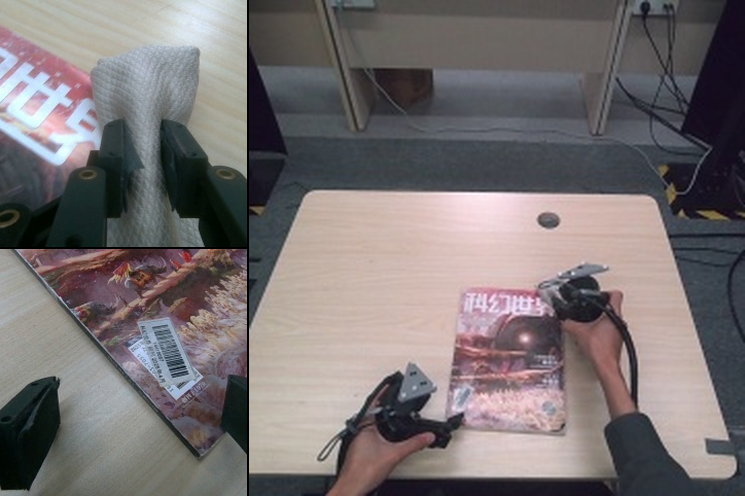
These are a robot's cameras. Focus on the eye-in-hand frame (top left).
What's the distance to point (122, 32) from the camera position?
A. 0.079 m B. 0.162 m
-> B. 0.162 m
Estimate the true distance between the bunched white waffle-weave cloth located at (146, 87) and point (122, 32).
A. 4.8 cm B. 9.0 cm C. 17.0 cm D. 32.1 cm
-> B. 9.0 cm
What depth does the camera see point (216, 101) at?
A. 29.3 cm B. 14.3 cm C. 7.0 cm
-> B. 14.3 cm
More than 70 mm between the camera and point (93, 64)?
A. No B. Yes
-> B. Yes
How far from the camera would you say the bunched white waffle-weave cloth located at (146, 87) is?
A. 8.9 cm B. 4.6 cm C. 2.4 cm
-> A. 8.9 cm
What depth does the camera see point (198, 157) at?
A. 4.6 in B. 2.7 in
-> B. 2.7 in
